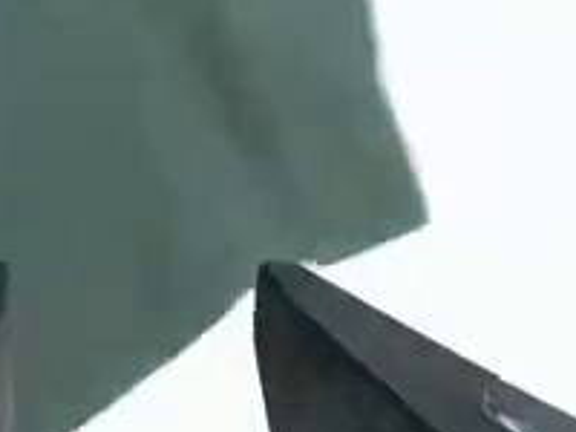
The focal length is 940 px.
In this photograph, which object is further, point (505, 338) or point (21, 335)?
point (505, 338)

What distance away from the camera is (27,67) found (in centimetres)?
19.5

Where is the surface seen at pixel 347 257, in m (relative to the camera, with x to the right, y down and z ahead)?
(0.013, 0.010, 0.243)

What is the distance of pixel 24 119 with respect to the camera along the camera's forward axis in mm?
195

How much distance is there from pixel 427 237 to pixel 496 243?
0.023 metres

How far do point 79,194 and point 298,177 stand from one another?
0.058 m

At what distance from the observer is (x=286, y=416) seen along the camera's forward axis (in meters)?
0.099

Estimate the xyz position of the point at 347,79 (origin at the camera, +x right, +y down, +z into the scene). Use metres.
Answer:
(0.014, -0.035, 0.244)

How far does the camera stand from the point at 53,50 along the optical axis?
199 millimetres

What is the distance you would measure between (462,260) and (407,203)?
2.3 centimetres

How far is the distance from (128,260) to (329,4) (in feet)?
0.276

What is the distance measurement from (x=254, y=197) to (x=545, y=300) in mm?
95

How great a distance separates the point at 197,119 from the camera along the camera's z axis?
0.219m

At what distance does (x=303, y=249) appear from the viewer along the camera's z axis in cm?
23.6

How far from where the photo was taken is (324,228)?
24.0 centimetres

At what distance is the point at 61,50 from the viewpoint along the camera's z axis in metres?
0.200

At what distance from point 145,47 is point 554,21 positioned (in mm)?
127

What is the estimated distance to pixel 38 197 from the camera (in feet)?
0.647

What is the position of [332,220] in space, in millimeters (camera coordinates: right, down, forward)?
(10, 1, 241)
